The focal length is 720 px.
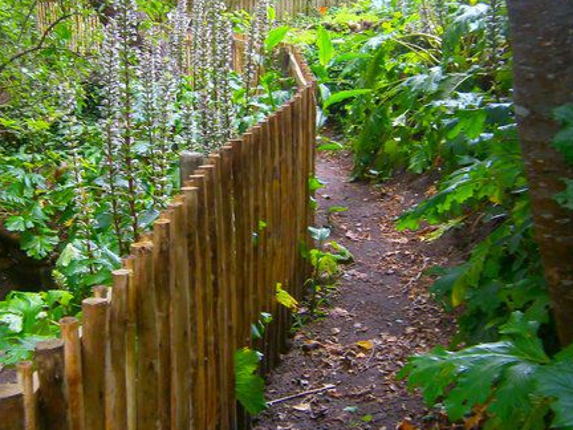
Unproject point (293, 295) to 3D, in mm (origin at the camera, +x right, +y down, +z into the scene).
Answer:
(39, 486, 4431)

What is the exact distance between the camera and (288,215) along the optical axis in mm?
4090

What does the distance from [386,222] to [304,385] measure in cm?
246

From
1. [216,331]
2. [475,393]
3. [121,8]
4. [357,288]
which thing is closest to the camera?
[475,393]

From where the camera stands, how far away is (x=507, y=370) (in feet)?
6.17

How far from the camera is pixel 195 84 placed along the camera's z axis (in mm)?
4907

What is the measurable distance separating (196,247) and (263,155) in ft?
3.79

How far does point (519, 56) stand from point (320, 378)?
220 cm

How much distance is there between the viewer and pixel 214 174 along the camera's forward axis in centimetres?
249

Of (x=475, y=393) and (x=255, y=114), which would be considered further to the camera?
(x=255, y=114)

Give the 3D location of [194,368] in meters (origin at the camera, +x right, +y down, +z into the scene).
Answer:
(-0.30, 0.50, 2.35)

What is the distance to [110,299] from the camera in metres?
1.62

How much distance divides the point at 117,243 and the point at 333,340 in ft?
4.54

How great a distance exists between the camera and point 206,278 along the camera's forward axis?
244 cm

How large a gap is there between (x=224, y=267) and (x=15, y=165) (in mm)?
2894

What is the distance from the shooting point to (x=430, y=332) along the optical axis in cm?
395

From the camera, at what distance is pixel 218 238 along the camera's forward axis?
2.59 meters

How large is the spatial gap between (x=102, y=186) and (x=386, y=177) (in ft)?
12.6

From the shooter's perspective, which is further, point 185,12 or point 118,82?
point 185,12

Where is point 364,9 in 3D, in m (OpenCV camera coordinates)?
(1.26, -3.34, 11.59)

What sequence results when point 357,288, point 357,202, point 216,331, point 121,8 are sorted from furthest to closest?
1. point 357,202
2. point 357,288
3. point 121,8
4. point 216,331

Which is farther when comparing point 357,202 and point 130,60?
point 357,202

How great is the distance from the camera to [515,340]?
208cm
